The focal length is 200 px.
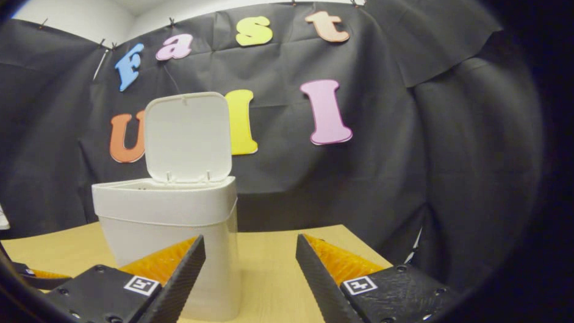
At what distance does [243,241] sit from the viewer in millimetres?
649

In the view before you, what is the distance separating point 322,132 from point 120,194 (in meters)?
0.677

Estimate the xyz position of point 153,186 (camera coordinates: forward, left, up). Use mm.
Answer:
(320, 264, -61)

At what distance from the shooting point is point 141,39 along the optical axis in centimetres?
79.0

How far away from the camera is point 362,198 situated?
739 mm

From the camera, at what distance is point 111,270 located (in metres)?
0.053

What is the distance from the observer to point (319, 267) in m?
0.101

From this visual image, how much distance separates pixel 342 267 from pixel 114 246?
0.289m

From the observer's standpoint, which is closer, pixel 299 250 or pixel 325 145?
pixel 299 250

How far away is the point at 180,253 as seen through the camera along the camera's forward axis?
106mm

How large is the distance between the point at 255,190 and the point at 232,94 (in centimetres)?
47.2

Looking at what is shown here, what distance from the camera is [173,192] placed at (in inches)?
7.03

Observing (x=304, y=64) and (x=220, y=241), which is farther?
(x=304, y=64)

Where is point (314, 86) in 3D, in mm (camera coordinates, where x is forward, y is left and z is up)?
(745, -124, 345)

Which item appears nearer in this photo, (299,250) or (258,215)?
(299,250)

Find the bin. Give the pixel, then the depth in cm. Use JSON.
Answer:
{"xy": [168, 231], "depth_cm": 18.0}

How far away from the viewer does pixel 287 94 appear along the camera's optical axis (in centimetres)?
76.9

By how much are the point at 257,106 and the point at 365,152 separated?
484 mm
